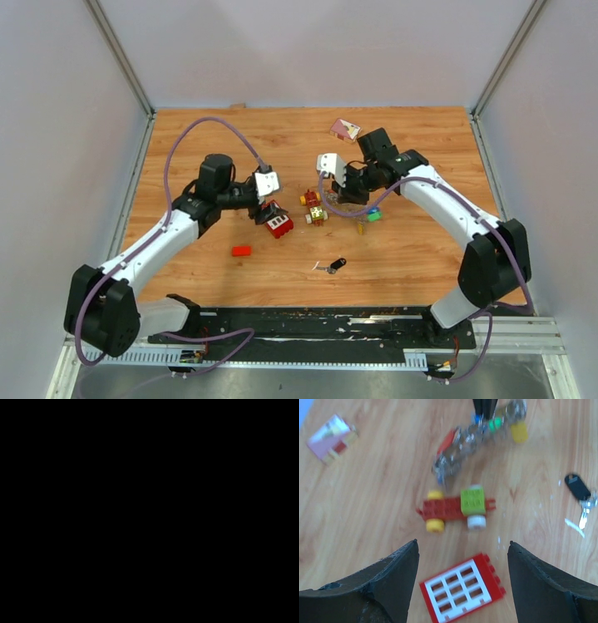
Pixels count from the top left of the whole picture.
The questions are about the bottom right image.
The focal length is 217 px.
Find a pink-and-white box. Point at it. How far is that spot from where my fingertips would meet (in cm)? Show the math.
Where the fingertips would meet: pixel (463, 546), depth ~ 14.9 cm
Pink-and-white box: pixel (332, 439), depth ~ 42.8 cm
Ahead = object depth - fingertip depth = 42.8 - 14.9 = 27.9 cm
Right of the fingertips ~ -26.5 cm
Down from the fingertips ~ -18.0 cm
Straight-line distance = sqrt(ahead**2 + right**2 + down**2) = sqrt(27.9**2 + (-26.5)**2 + (-18.0)**2) = 42.5 cm
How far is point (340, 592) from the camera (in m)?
0.060
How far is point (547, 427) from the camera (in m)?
0.357
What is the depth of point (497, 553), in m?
0.313
